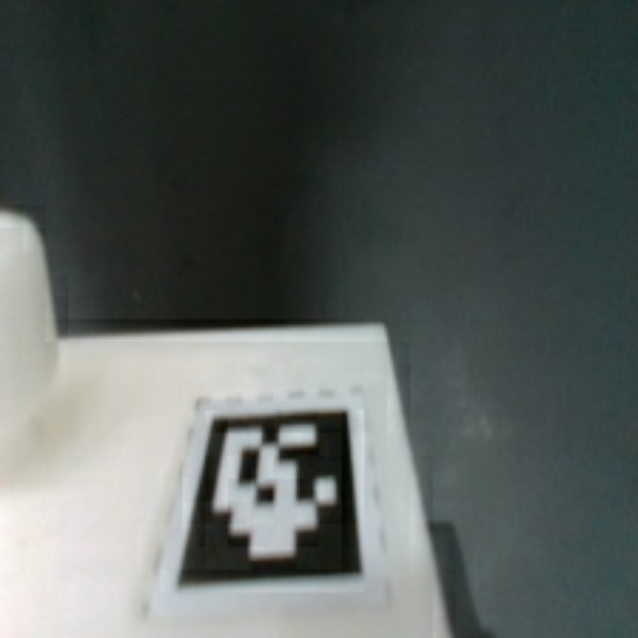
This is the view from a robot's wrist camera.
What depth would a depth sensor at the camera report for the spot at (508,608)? ~15.9 cm.
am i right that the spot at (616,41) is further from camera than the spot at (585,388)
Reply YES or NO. NO.
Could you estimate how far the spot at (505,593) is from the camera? ~15.7 cm.
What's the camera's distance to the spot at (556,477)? ~14.8 cm.
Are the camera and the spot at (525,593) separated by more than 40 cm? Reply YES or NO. NO.
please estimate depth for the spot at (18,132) ~12.3 cm.
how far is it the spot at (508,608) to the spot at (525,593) ~0.6 cm.
